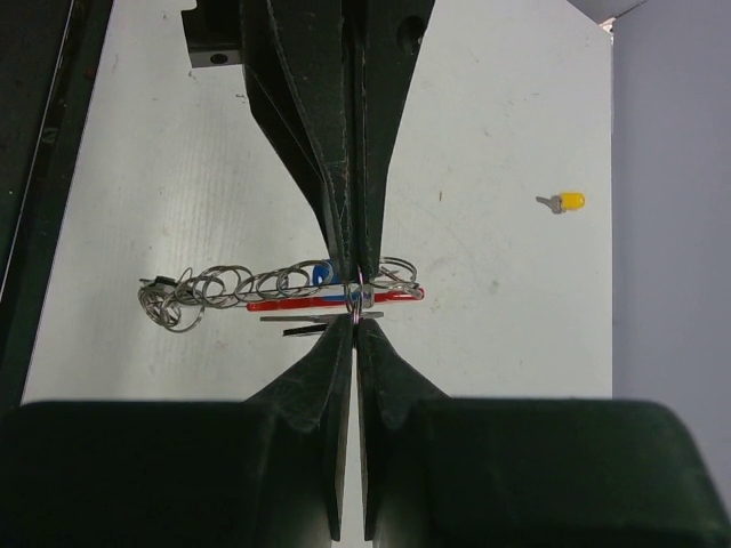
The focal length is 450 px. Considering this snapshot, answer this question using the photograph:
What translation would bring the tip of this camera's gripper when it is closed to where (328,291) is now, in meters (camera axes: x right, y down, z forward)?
(-0.009, -0.012, 0.010)

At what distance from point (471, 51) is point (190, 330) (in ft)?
1.572

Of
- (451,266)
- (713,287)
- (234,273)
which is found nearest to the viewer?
(234,273)

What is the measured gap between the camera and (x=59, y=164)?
1.059 feet

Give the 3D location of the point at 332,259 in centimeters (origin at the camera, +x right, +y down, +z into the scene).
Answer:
(-1.1, -0.4, 15.9)

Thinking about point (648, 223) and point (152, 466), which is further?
point (648, 223)

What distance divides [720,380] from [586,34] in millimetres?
558

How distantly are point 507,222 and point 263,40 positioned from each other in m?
0.484

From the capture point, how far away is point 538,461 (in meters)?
0.031

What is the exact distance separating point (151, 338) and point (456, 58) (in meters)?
0.471

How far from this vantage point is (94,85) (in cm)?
33.9

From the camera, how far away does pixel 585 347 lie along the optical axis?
62.8 cm

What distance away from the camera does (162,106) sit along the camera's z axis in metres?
0.361

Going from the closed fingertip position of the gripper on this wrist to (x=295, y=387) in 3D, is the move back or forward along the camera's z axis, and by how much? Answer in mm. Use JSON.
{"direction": "back", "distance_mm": 63}

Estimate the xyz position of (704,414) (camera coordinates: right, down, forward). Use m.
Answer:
(0.434, 0.181, 0.565)

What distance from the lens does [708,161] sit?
613 millimetres

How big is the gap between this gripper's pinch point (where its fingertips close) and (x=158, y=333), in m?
0.247

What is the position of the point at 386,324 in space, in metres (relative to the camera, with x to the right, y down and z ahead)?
(0.024, 0.053, 0.453)

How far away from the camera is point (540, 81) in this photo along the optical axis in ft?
2.112

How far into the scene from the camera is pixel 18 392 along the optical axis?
295mm

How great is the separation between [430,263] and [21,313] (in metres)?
0.363

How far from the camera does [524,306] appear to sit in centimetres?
57.0

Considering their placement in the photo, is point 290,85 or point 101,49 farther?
point 101,49

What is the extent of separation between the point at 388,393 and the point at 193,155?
13.49 inches

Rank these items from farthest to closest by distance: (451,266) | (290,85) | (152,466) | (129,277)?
(451,266), (129,277), (290,85), (152,466)

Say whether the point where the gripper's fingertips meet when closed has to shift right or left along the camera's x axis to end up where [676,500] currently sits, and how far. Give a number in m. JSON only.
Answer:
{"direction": "right", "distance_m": 0.024}

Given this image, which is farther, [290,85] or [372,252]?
[372,252]
